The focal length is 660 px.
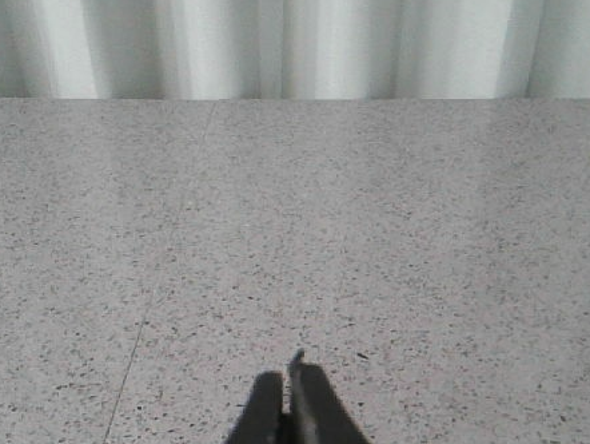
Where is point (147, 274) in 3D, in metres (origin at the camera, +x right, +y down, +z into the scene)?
(-0.093, 0.033, 0.412)

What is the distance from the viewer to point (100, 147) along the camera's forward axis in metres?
0.56

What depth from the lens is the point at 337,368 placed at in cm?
34.5

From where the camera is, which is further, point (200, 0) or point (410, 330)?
point (200, 0)

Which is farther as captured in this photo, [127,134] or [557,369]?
[127,134]

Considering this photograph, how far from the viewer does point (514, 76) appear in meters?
0.66

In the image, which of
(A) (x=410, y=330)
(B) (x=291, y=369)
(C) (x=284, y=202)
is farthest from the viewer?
(C) (x=284, y=202)

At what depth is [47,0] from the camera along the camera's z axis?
0.62m

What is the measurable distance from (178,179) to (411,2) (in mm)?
294

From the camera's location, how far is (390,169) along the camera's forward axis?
0.53 m

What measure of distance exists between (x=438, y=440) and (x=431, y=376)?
0.04 m

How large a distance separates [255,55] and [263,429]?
1.960 ft

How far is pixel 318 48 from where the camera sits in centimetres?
63.9

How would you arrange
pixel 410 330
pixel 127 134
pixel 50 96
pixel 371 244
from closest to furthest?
pixel 410 330 → pixel 371 244 → pixel 127 134 → pixel 50 96

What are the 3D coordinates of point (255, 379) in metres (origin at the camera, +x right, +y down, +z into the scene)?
(-0.020, 0.081, 0.337)

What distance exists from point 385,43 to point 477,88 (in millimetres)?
102

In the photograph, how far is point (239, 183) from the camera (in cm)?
51.2

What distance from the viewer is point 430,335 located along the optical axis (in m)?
0.37

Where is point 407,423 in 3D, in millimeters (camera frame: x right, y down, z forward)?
(54, 96, 314)

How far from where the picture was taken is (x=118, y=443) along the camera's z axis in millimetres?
303

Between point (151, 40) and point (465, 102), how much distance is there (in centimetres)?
31.7

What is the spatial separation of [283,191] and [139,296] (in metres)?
0.15
